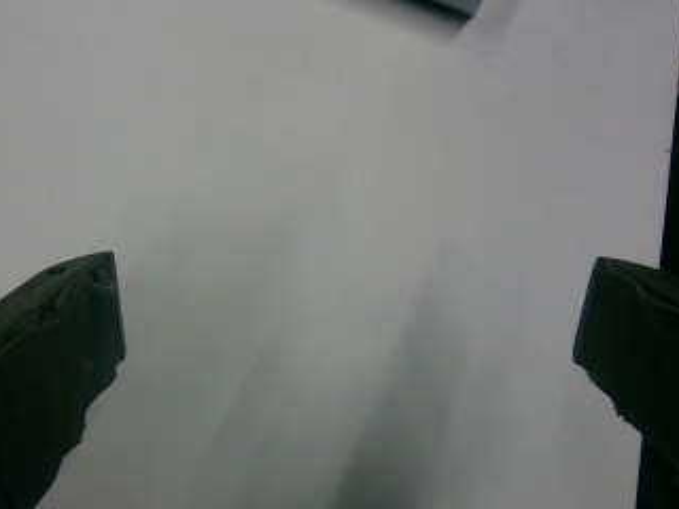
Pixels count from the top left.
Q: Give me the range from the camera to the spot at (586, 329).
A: About 0.091 meters
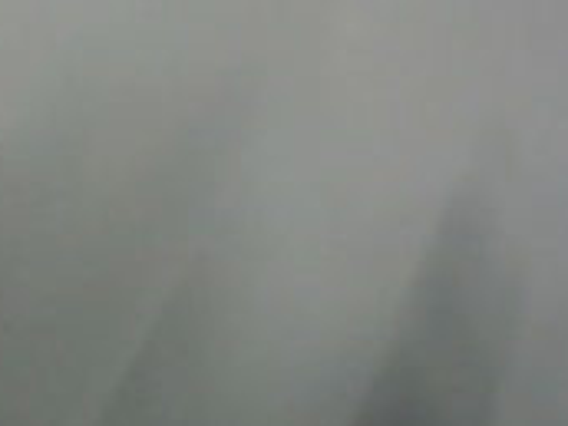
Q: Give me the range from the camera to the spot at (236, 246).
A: About 0.146 meters
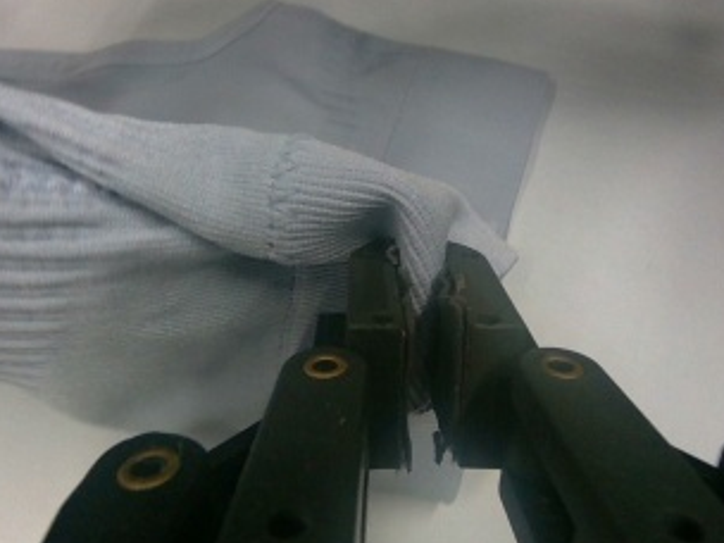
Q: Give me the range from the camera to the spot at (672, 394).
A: About 0.179 meters
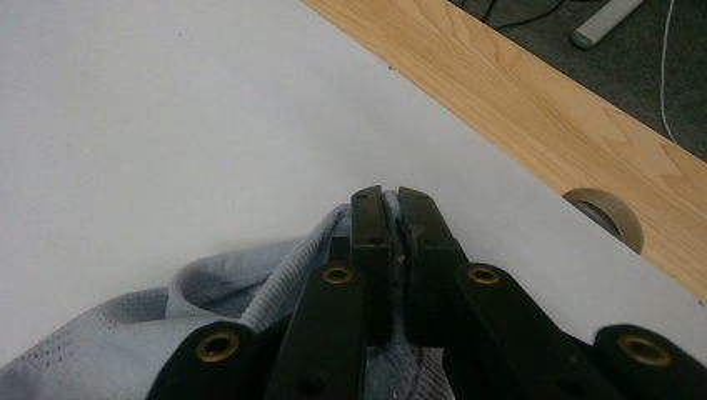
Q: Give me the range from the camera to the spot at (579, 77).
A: About 1.058 meters
